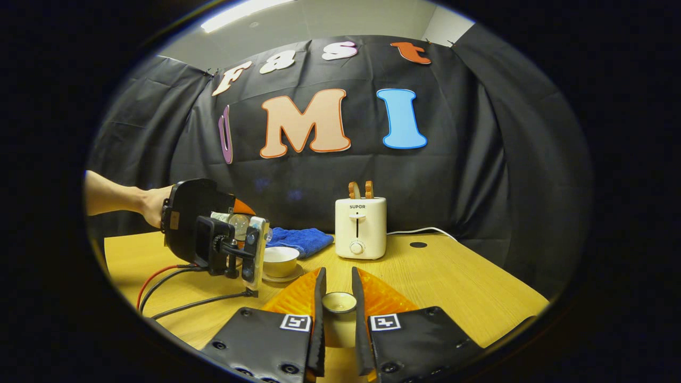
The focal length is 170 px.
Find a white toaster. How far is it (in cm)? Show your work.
Pixel: (360, 211)
Endpoints: (335, 228), (385, 228)
Apparent size = 385 - 335 = 50 px
Physical size: about 12.8 cm
Depth = focal length * physical size / apparent size = 170 * 12.8 / 50 = 43.5 cm
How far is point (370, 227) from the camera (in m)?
0.391
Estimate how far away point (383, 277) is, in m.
0.305
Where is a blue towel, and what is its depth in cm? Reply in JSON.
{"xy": [306, 240], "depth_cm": 46.2}
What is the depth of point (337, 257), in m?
0.436
